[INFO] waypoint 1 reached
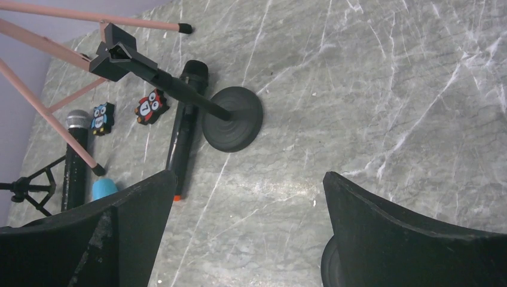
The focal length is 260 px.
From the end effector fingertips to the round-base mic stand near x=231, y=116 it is 10.6 in.
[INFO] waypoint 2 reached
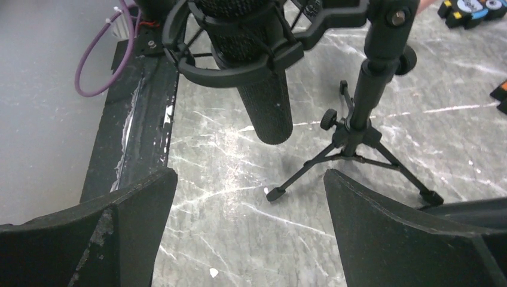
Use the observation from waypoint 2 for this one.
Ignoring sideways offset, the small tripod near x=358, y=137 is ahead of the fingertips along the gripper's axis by 2.8 in.
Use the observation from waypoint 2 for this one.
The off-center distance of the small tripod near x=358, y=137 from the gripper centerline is 3.8 in to the right.
